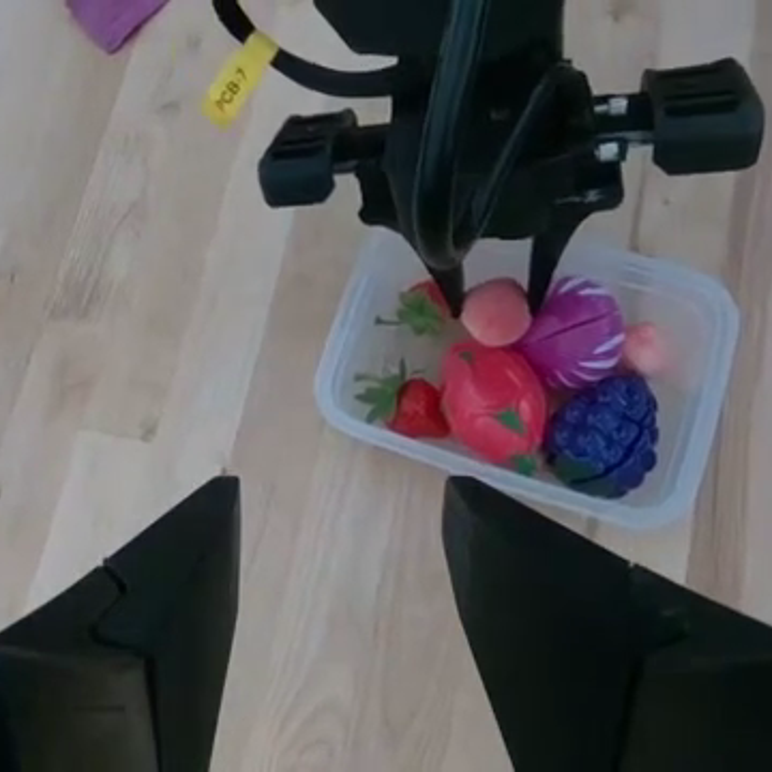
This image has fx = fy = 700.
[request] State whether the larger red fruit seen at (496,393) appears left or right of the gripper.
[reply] Right.
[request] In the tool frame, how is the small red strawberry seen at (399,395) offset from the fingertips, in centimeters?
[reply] 4.7 cm right, 6.6 cm down, 23.3 cm forward.
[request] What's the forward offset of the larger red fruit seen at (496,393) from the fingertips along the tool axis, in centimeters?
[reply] 20.0 cm.
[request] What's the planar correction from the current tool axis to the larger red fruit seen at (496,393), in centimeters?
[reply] 8.5 cm right, 5.3 cm down.
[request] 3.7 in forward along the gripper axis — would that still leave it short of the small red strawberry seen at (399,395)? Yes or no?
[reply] Yes.
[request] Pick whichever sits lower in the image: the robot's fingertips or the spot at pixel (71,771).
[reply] The spot at pixel (71,771).
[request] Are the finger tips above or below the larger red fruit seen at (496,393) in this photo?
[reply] Below.
